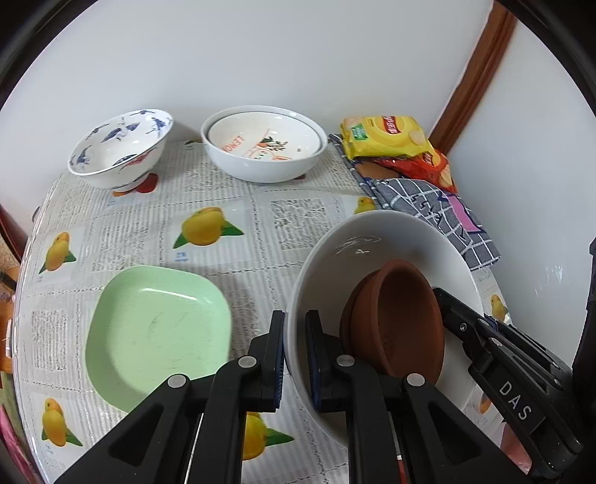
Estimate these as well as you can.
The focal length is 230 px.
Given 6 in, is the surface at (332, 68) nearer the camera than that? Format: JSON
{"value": false}
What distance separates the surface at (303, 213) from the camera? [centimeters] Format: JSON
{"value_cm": 31.8}
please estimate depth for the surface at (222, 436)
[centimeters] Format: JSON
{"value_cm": 4.4}
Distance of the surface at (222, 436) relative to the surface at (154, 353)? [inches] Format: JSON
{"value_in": 7.2}
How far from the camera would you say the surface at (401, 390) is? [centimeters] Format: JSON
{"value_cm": 6.5}
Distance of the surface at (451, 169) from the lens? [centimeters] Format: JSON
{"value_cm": 53.7}
